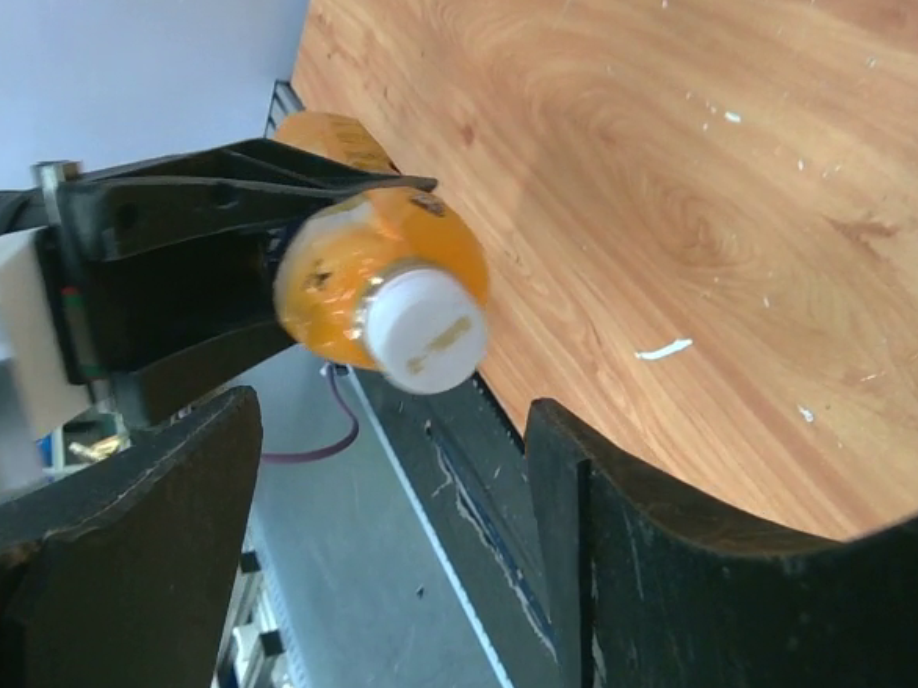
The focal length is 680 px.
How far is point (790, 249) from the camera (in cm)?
26.1
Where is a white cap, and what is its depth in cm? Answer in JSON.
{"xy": [426, 334], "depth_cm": 17.0}
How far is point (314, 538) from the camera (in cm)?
69.1
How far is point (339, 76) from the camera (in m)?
0.626
